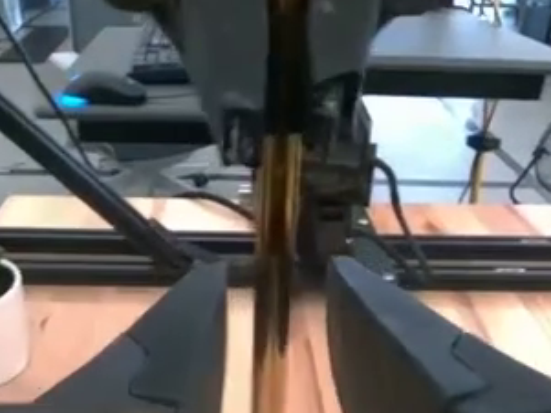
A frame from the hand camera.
Q: Which is farther away in this picture, the gold stem at (277,196) or pixel (429,136)?
[A] pixel (429,136) [B] the gold stem at (277,196)
A: [A] pixel (429,136)
Q: Depth to pixel (127,264), please.
[A] 272 centimeters [B] 124 centimeters [C] 26 centimeters [D] 56 centimeters
A: [D] 56 centimeters
Q: How far away from the viewer does pixel (39,15) sit?
[A] 502 centimeters [B] 800 centimeters
A: [A] 502 centimeters
Q: How much more depth does pixel (8,125) have than pixel (202,326)?
[A] 40 centimeters [B] 27 centimeters
A: [A] 40 centimeters
